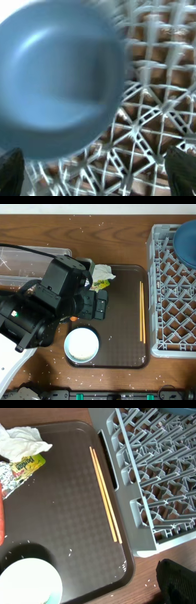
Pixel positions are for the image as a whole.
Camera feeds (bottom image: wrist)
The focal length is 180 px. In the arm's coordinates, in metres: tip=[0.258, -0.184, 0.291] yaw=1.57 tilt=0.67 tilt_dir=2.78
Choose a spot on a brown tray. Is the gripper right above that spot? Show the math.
Brown tray: pixel (73, 506)
Where the gripper would land: (35, 543)
Error right in the picture ≈ 0.081 m
Error up in the picture ≈ 0.084 m
Picture right, in the arm's axes = (cos(yaw), sin(yaw)) = (cos(1.57), sin(1.57)) = (0.001, 1.000)
Picture up, in the arm's axes = (-sin(yaw), cos(yaw)) = (-1.000, 0.001)
Move = error right × picture right + error up × picture up = 0.081 × (0.001, 1.000) + 0.084 × (-1.000, 0.001) = (-0.084, 0.081) m
New position = tip + move = (0.258, -0.184) + (-0.084, 0.081) = (0.174, -0.103) m
Distance to move = √((-0.084)² + 0.081²) = 0.117 m
Lined up (within 0.02 m)? 0.117 ≥ 0.02, so no
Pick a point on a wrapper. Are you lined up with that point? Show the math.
Wrapper: pixel (16, 470)
Where the gripper would land: (35, 543)
Error right in the picture ≈ -0.048 m
Error up in the picture ≈ 0.152 m
Picture right, in the arm's axes = (cos(yaw), sin(yaw)) = (cos(1.57), sin(1.57)) = (0.001, 1.000)
Picture up, in the arm's axes = (-sin(yaw), cos(yaw)) = (-1.000, 0.001)
Move = error right × picture right + error up × picture up = -0.048 × (0.001, 1.000) + 0.152 × (-1.000, 0.001) = (-0.152, -0.048) m
New position = tip + move = (0.258, -0.184) + (-0.152, -0.048) = (0.106, -0.232) m
Distance to move = √((-0.152)² + (-0.048)²) = 0.159 m
Lined up (within 0.02 m)? 0.159 ≥ 0.02, so no
